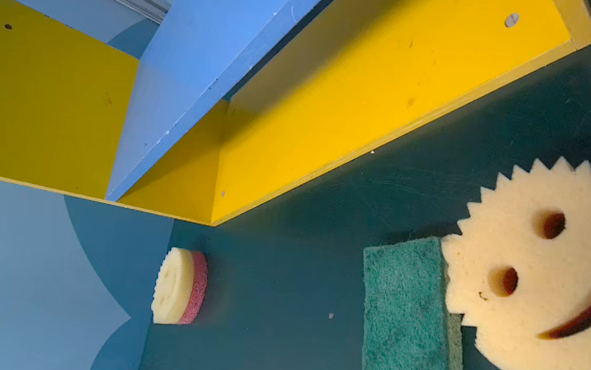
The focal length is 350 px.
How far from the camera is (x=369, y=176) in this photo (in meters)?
0.316

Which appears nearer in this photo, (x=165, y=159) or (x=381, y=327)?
(x=381, y=327)

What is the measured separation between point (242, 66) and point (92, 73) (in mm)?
361

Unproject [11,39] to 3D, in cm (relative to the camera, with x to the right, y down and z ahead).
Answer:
(-31.3, -15.2, 48.2)

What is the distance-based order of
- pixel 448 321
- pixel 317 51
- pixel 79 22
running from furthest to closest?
pixel 79 22
pixel 317 51
pixel 448 321

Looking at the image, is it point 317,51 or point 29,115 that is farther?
point 29,115

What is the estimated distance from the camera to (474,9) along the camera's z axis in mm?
249

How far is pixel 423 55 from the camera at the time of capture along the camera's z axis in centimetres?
28.1

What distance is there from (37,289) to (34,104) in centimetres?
35.1

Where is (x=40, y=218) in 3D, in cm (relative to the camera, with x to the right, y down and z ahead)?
(-41.6, 5.6, 69.2)

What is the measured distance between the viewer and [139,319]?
757mm

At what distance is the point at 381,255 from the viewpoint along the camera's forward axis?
0.254 m

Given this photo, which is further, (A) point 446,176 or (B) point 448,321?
(A) point 446,176

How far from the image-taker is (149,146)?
0.372 metres

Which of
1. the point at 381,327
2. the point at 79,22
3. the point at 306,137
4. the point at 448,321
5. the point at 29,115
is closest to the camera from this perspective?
the point at 448,321

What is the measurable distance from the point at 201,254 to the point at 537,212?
49.4 centimetres

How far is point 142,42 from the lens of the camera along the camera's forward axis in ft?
2.625

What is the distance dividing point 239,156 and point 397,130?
0.956ft

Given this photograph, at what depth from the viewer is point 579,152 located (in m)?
0.175

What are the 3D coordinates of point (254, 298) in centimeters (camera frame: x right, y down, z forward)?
(-4.3, 12.4, 42.3)

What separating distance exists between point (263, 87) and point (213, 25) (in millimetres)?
226

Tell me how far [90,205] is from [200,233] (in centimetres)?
24.6

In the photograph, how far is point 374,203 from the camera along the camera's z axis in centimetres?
30.0
